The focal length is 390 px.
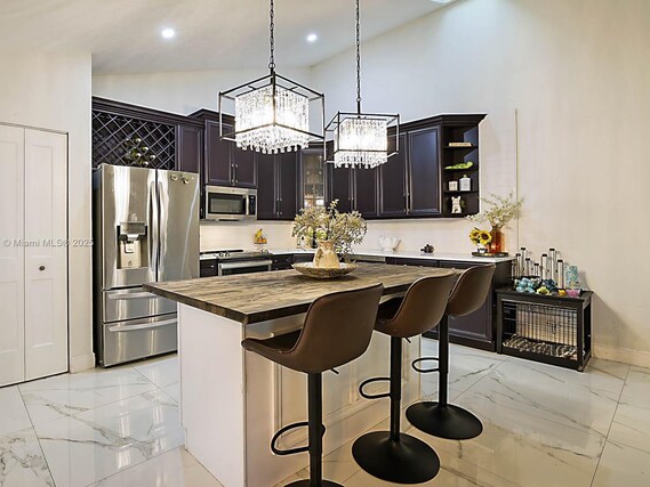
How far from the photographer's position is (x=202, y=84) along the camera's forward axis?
16.8 ft

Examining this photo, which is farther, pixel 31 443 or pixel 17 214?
pixel 17 214

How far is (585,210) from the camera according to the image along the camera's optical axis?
388 centimetres

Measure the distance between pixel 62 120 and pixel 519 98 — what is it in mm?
4521

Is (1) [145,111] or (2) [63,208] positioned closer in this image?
(2) [63,208]

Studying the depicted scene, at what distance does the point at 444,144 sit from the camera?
182 inches

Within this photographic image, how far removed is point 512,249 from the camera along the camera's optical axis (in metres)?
4.37

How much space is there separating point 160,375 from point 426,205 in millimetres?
3376

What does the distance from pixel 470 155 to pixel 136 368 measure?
4251 mm

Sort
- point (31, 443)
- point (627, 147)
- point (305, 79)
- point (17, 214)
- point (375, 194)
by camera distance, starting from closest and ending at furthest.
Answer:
1. point (31, 443)
2. point (17, 214)
3. point (627, 147)
4. point (375, 194)
5. point (305, 79)

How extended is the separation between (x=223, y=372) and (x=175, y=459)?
66 centimetres

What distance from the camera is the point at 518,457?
2.16 metres

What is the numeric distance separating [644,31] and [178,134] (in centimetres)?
461

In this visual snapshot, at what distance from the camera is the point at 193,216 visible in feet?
13.3

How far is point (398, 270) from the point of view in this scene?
290 cm

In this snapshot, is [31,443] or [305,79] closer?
[31,443]

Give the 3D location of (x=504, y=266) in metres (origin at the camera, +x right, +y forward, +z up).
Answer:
(1.88, 4.16, -0.24)

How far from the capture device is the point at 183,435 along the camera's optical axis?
2.34 meters

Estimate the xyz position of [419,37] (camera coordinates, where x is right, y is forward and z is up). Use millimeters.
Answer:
(1229, 5116, 2692)

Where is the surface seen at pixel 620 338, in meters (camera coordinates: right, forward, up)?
(2.76, 3.74, -0.89)

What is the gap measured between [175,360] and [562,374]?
3495 millimetres

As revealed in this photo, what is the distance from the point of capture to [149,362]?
3685mm

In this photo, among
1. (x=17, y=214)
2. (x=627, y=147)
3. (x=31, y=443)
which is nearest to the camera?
(x=31, y=443)
